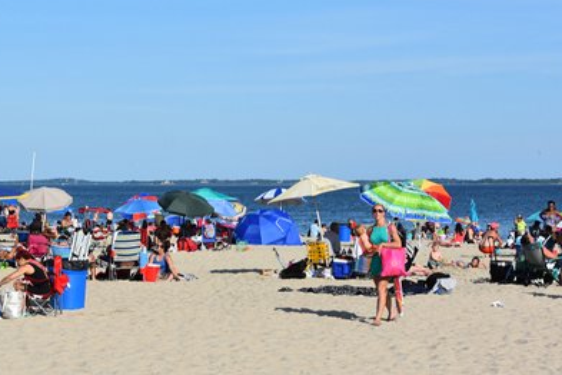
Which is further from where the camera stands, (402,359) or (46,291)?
(46,291)

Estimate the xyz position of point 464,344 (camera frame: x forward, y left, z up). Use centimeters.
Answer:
(1009, -185, -159)

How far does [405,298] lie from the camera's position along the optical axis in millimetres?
13902

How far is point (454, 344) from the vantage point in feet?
33.1

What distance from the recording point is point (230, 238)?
27910mm

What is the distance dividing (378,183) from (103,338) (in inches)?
255

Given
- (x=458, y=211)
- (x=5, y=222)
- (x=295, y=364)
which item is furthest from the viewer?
(x=458, y=211)

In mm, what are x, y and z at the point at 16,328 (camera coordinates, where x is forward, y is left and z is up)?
(10996, 3026, -1613)

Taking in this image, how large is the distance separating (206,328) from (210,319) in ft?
2.37

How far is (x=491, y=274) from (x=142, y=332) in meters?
7.47

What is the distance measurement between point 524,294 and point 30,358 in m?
8.03

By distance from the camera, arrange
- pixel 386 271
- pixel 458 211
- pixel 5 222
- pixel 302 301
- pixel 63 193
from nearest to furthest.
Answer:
pixel 386 271 → pixel 302 301 → pixel 63 193 → pixel 5 222 → pixel 458 211

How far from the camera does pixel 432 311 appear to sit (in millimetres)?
12575

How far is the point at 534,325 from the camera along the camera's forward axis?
1136 cm

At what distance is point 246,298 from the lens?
14185 mm

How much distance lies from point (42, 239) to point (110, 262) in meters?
2.71

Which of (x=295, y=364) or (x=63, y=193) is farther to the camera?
(x=63, y=193)

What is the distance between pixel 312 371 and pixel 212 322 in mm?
3189

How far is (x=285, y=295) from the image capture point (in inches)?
570

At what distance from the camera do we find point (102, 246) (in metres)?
24.4

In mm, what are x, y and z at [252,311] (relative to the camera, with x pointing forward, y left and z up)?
(12752, 373, -1614)

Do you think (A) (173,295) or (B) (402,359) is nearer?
(B) (402,359)

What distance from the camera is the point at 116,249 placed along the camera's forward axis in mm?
16800
